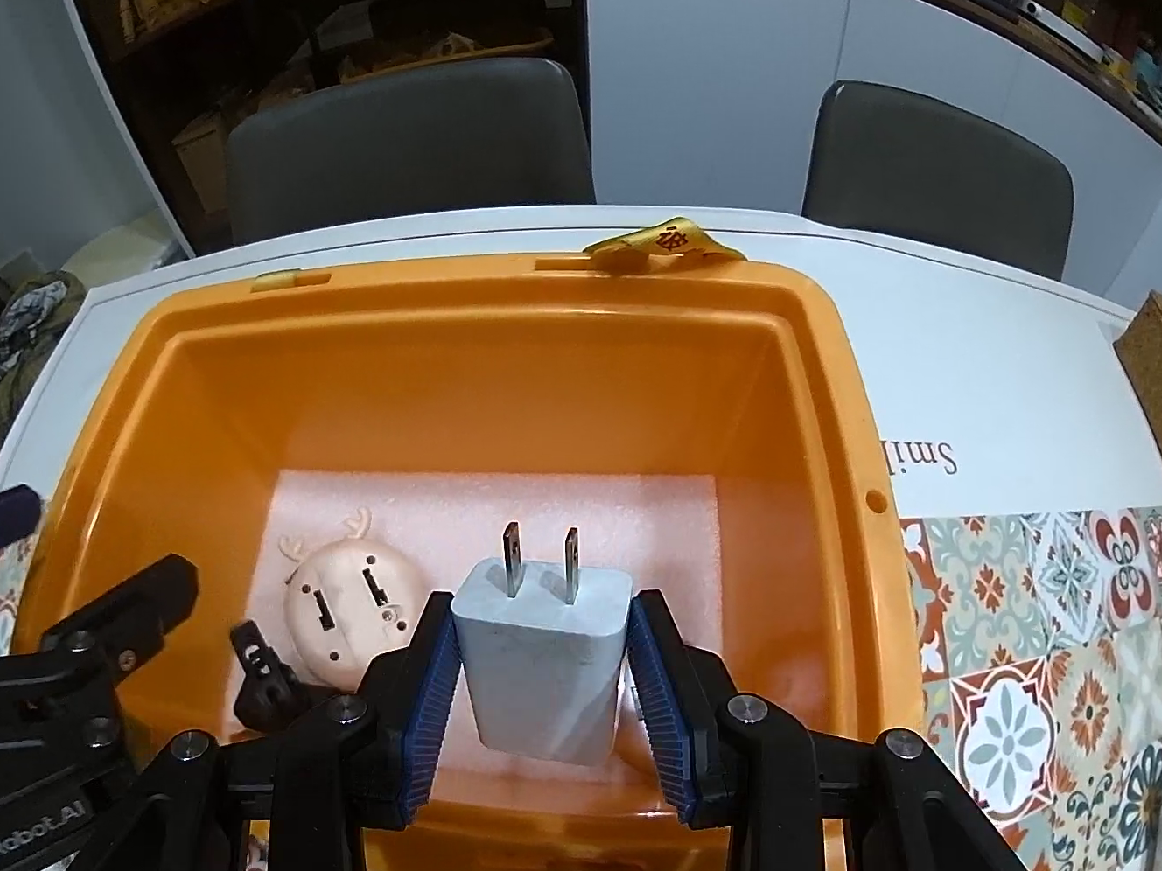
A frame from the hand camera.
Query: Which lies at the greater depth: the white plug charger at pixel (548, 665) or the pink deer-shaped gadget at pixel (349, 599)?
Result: pink deer-shaped gadget
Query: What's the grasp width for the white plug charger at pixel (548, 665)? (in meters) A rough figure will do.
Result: 0.03
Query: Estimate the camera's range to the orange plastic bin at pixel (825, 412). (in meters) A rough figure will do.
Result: 0.15
